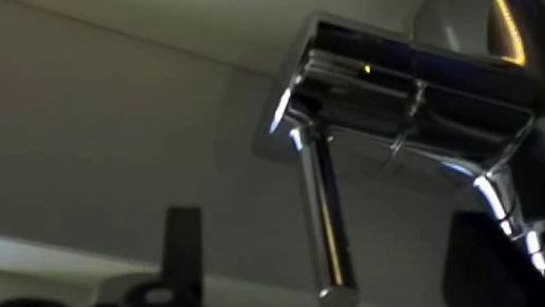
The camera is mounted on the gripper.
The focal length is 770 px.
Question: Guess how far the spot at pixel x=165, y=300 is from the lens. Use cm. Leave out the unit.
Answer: 12.1

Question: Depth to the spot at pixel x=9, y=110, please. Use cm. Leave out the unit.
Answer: 25.1

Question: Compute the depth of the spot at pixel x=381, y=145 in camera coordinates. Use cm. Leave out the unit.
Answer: 24.1

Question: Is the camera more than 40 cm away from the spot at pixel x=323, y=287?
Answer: No.

